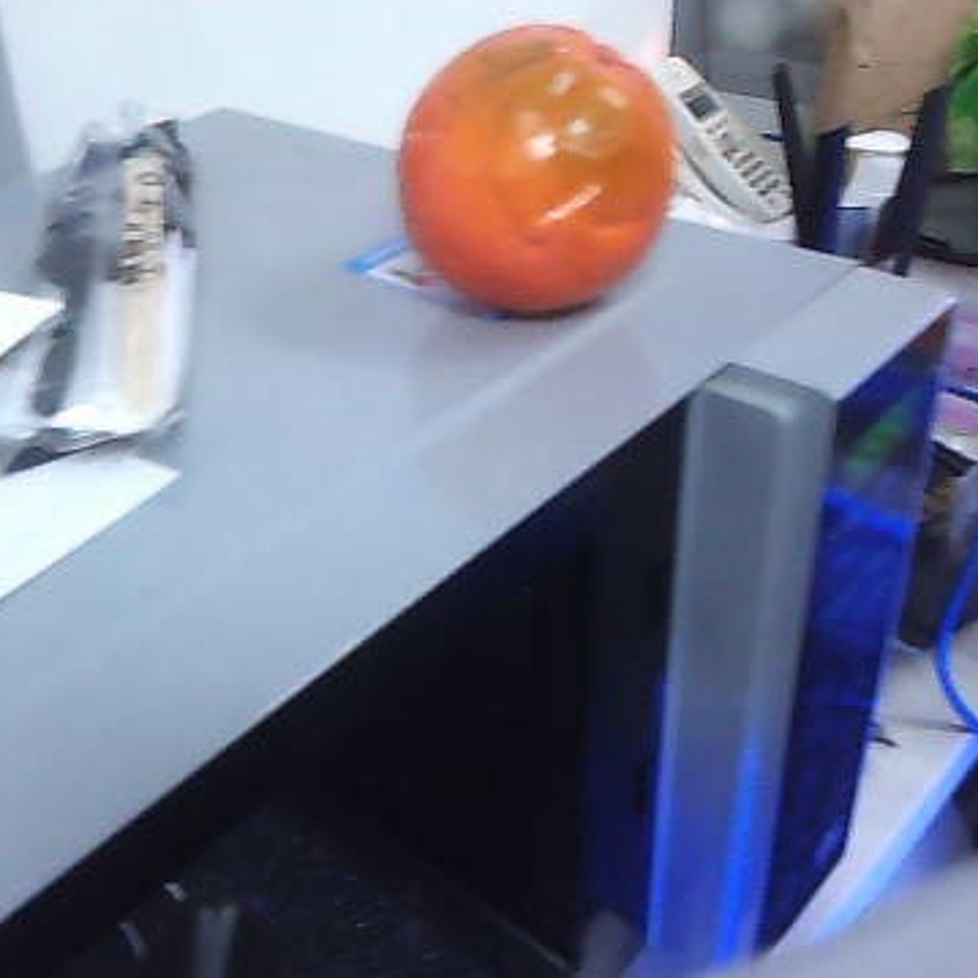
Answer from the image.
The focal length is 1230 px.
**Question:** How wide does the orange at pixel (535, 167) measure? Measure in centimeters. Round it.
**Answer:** ~7 centimeters

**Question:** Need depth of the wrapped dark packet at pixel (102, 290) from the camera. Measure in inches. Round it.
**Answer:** ~15 inches

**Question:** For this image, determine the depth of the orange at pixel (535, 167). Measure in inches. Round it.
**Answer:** ~12 inches

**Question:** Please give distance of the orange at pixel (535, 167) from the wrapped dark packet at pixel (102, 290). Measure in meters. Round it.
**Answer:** ~0.13 meters

